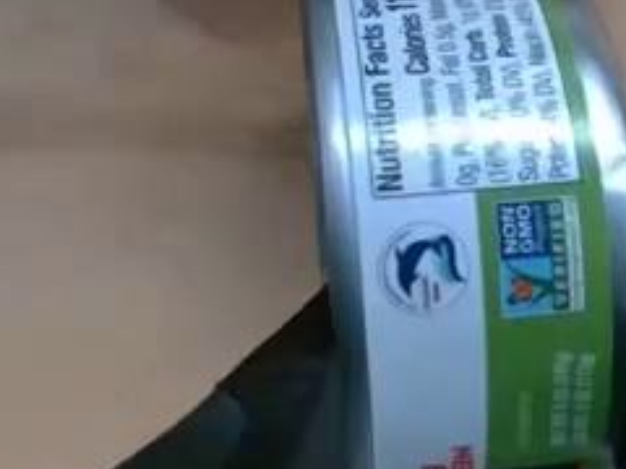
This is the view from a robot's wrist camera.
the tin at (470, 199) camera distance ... 8.7 centimeters
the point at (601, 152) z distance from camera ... 8.8 centimeters
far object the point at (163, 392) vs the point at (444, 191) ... the point at (163, 392)
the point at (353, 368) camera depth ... 8.5 centimeters
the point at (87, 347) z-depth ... 18.5 centimeters
